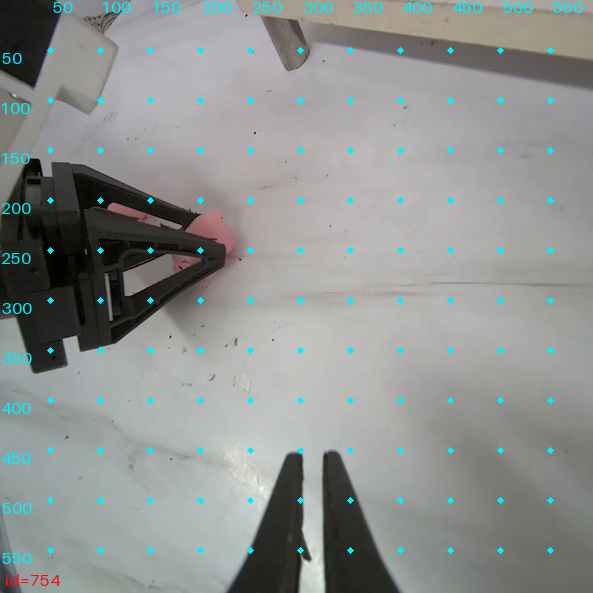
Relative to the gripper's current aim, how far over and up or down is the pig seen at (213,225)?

2.4 inches to the left and 0.7 inches up in the gripper frame.

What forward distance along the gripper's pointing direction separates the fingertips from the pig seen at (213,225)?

6.1 inches or so.

